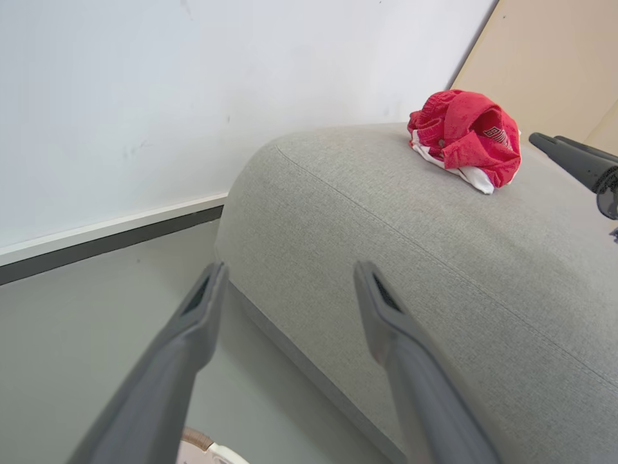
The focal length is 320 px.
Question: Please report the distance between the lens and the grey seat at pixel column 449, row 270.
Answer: 33.2 cm

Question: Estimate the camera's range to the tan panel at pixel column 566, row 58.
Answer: 127.9 cm

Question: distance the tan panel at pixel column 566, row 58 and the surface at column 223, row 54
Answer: 141.3 cm

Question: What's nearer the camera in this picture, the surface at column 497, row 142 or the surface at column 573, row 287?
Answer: the surface at column 573, row 287

